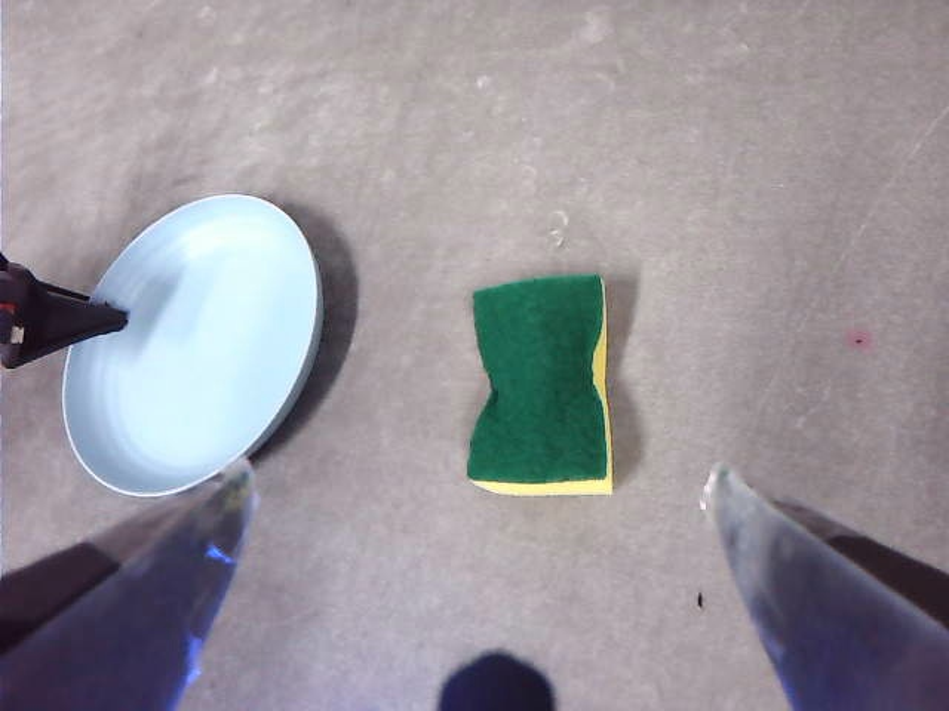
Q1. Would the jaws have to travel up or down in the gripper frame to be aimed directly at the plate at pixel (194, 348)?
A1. Down.

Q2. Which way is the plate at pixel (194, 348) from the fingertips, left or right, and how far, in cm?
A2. Left by 19.0 cm.

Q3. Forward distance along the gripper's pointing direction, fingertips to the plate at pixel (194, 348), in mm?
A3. 295 mm.

